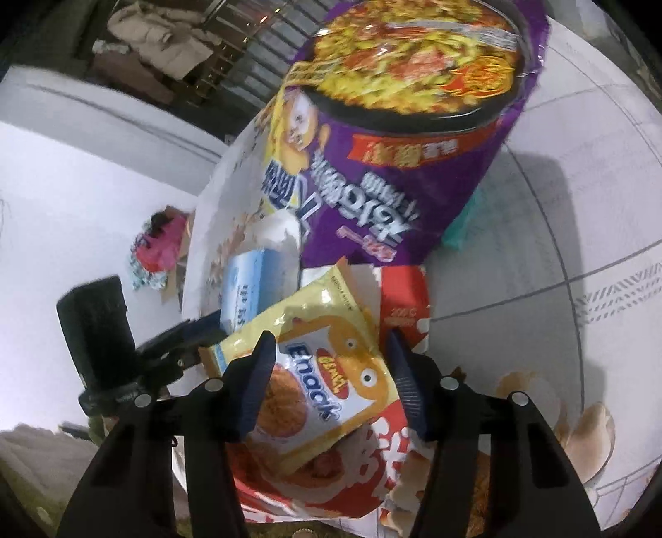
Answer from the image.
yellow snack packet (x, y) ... <319, 385>
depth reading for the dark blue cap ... Not visible.
